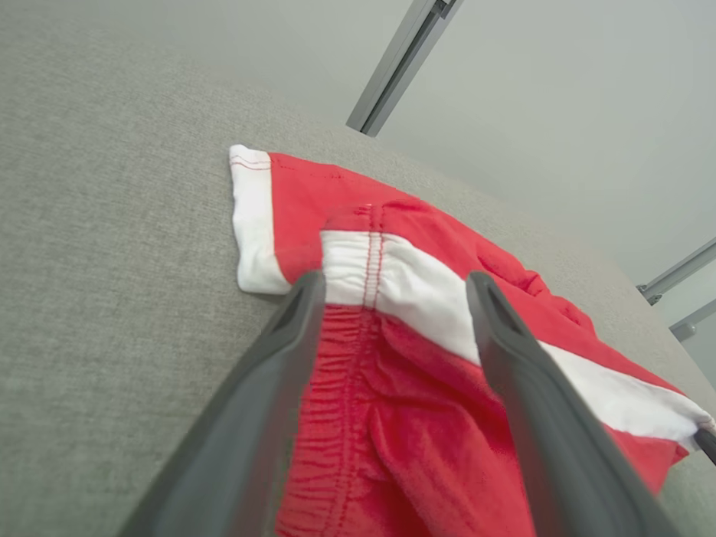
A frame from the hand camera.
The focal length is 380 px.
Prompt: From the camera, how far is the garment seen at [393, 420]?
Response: approx. 14.3 centimetres

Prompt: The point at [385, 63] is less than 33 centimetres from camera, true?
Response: no

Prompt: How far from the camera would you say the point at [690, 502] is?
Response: approx. 24.4 centimetres

